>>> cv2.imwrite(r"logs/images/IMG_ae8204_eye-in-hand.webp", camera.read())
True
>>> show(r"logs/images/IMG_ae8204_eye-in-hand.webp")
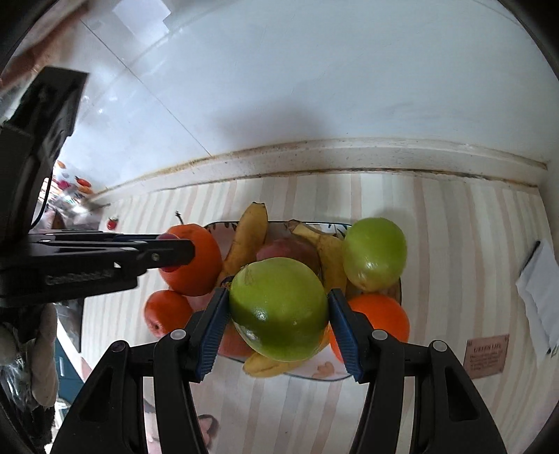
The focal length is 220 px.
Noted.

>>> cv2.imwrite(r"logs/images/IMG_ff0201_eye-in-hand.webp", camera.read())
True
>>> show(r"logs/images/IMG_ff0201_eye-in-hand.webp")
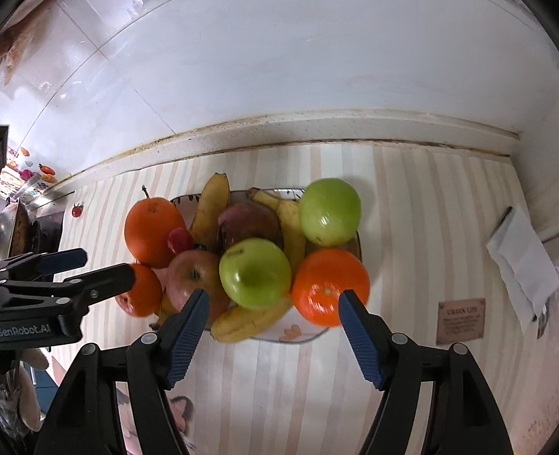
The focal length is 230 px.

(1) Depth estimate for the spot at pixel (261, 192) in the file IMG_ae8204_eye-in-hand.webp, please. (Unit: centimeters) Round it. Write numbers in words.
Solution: thirty centimetres
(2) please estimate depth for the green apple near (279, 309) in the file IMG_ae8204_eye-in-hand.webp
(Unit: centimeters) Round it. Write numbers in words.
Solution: nine centimetres
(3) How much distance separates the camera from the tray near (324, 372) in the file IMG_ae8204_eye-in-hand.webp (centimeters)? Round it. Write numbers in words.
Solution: seventeen centimetres
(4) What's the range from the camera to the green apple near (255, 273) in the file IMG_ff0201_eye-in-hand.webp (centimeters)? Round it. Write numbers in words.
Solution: sixteen centimetres
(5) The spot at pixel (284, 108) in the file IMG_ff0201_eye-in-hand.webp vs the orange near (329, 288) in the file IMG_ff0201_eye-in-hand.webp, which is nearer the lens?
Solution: the orange near (329, 288) in the file IMG_ff0201_eye-in-hand.webp
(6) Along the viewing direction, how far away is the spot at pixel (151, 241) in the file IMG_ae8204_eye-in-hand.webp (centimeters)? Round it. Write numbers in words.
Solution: twelve centimetres
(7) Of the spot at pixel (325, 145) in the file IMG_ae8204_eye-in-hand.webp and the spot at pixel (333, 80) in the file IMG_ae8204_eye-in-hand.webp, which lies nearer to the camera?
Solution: the spot at pixel (333, 80) in the file IMG_ae8204_eye-in-hand.webp
